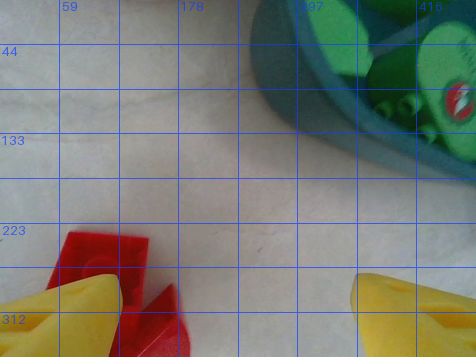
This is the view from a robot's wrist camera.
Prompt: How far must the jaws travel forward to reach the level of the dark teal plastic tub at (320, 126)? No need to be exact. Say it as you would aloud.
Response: Forty-three millimetres.

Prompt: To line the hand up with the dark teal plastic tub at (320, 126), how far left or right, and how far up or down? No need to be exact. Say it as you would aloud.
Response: Right by thirty-three millimetres, then up by forty-one millimetres.

